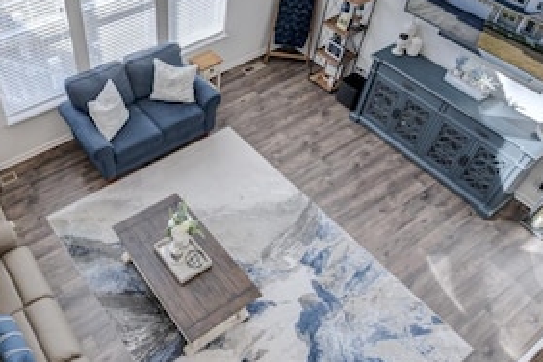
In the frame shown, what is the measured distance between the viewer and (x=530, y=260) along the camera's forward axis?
4.94m

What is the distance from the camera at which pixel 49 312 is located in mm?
3386

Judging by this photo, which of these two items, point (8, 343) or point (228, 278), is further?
point (228, 278)

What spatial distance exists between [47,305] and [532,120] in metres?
4.39

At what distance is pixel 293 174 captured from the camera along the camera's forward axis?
206 inches

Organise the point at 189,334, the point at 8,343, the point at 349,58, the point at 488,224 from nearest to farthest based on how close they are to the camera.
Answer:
the point at 8,343
the point at 189,334
the point at 488,224
the point at 349,58

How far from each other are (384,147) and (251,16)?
2.16m

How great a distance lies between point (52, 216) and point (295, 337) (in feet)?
7.94

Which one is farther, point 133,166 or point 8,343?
point 133,166

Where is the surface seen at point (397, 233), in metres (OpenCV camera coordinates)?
(1.06, 0.47, 4.93)

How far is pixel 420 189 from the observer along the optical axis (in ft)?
17.5

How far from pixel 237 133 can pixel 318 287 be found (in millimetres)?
1930

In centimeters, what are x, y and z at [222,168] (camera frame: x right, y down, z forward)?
(-55, -13, 513)

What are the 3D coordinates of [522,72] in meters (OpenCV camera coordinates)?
(2.04, -0.94, 4.82)

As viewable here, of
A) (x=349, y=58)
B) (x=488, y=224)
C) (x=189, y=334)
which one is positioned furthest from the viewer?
(x=349, y=58)

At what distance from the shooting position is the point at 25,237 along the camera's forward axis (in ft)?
14.0

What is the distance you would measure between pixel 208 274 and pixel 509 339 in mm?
2356

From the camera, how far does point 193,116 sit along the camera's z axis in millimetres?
5040

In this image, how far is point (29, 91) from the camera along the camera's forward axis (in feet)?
14.7

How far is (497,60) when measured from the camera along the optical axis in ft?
16.1

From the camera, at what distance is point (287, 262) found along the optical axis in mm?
4526

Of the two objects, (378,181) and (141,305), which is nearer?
(141,305)

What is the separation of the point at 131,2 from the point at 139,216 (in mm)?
2168
